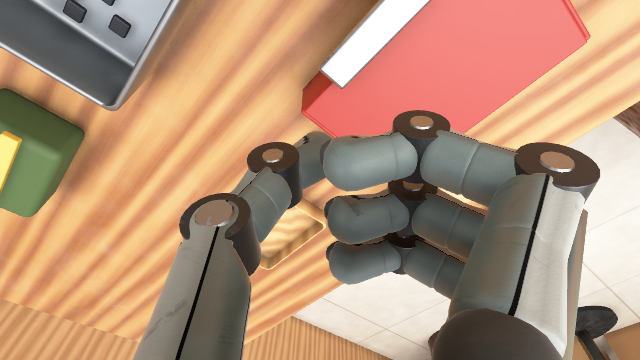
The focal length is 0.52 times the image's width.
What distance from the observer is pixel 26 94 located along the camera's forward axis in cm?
37.6

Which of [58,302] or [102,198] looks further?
[58,302]

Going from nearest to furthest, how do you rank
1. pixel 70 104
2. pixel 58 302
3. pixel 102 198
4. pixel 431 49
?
pixel 431 49 < pixel 70 104 < pixel 102 198 < pixel 58 302

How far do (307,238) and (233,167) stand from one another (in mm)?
148

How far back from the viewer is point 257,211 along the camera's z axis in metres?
0.091

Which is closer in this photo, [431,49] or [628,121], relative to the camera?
[431,49]

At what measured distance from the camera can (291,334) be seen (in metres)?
2.104

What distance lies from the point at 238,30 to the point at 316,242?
32.8cm

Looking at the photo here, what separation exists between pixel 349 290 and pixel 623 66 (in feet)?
6.008

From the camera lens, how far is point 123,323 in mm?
697

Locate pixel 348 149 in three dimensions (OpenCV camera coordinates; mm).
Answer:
(6, -7, 77)

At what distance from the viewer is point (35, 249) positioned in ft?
1.789

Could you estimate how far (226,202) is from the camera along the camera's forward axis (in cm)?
8.8

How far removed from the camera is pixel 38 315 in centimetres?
132.7

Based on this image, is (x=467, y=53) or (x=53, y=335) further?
(x=53, y=335)

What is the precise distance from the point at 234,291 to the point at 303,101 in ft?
0.956

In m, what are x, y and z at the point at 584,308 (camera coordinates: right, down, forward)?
(1.654, 0.804, 2.131)

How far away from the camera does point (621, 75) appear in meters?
0.365

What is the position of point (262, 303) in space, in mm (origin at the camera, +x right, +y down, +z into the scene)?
(-110, 236, 651)

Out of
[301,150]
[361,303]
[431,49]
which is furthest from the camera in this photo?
[361,303]

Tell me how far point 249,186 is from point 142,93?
0.346 meters

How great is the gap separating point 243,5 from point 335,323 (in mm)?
2246

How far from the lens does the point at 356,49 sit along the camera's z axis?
0.890 ft
